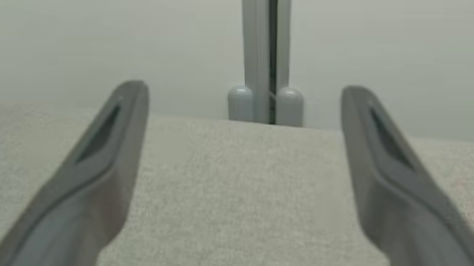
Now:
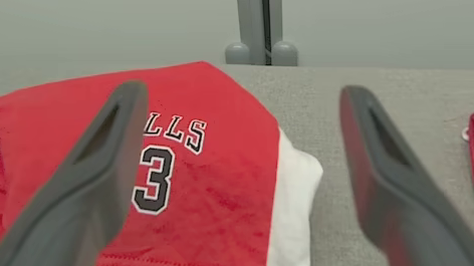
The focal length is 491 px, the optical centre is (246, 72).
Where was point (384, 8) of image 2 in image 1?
[396, 59]
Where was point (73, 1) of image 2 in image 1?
[73, 32]
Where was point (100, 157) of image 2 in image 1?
on the gripper
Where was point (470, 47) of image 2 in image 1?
out of view
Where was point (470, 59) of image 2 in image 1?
out of view
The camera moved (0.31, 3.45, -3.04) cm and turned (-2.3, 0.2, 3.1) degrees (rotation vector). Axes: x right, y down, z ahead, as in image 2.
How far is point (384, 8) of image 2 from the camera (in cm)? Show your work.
Match in image 1: (396, 59)
Lens distortion: small
Corrected for the turn = (396, 59) rotated by (2.3, -0.2, -3.1) degrees = (393, 31)
Parallax in y = 31 − 8 = 23 px
Pixels from centre = 31 − 72 = -41 px
Depth = (focal length × move down − pixels from centre × move ahead) / parallax = (491 × 3.45 − (-41) × (-3.04)) / 23 = (1693.95 − 124.64) / 23 = 1569.31 / 23 = 68.2 cm
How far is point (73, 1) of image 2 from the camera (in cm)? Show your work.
Match in image 1: (73, 32)
Lens distortion: small
Corrected for the turn = (73, 32) rotated by (2.3, -0.2, -3.1) degrees = (68, 22)
Parallax in y = 22 − 1 = 21 px
Pixels from centre = 22 − 72 = -50 px
Depth = (focal length × move down − pixels from centre × move ahead) / parallax = (491 × 3.45 − (-50) × (-3.04)) / 21 = (1693.95 − 152) / 21 = 1541.95 / 21 = 73.4 cm
